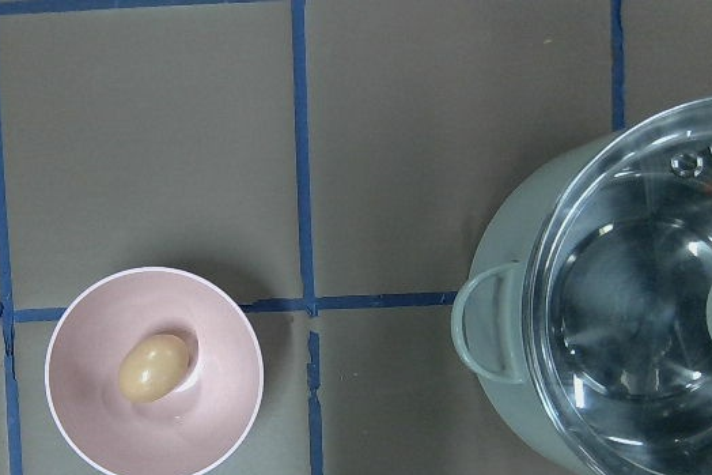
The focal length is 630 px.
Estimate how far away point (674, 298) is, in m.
0.45
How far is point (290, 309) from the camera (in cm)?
49.2
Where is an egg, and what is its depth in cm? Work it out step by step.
Position in the image: (154, 368)
Edges: (125, 396), (181, 340)
Span in pixels = sqrt((181 - 125)^2 + (396 - 340)^2) = 79 px
Real span: about 5.7 cm
Distance from the camera = focal length * real span / span in pixels = 630 * 5.7 / 79 = 45.5 cm
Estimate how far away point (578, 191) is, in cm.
36.1
